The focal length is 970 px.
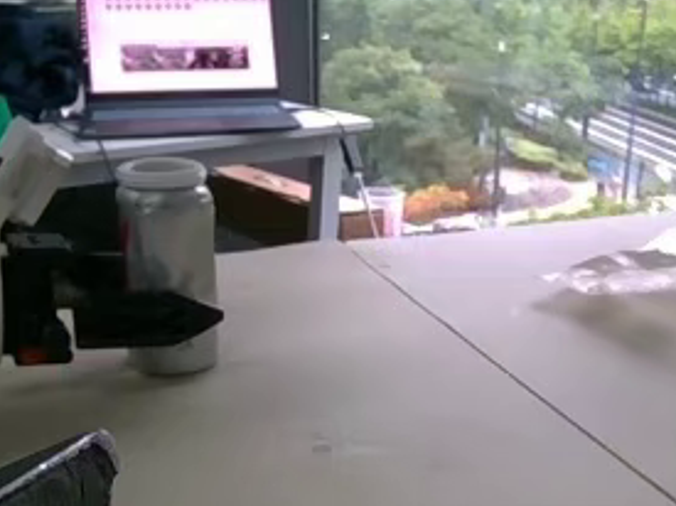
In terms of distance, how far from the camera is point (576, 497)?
41.2cm

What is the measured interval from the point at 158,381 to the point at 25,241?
0.099m

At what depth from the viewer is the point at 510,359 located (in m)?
0.557

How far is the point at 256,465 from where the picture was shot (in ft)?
1.396

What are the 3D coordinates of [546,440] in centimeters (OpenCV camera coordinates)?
(10.2, 9.2, 46.6)

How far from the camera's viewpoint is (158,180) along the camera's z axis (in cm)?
50.9

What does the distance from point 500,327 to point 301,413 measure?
0.570 feet

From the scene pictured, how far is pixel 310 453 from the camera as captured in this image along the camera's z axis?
1.453 feet

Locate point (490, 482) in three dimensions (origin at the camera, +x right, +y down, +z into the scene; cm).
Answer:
(6.8, 10.2, 42.2)

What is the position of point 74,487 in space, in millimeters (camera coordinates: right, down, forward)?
(-25, 23, 92)

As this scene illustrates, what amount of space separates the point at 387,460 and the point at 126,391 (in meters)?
0.141

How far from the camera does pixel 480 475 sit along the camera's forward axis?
42.9 cm

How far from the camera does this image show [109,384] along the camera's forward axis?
0.492 metres

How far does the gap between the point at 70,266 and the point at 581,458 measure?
0.261m

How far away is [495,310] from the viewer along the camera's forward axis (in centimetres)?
63.2

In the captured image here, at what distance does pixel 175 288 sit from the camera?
0.506 m
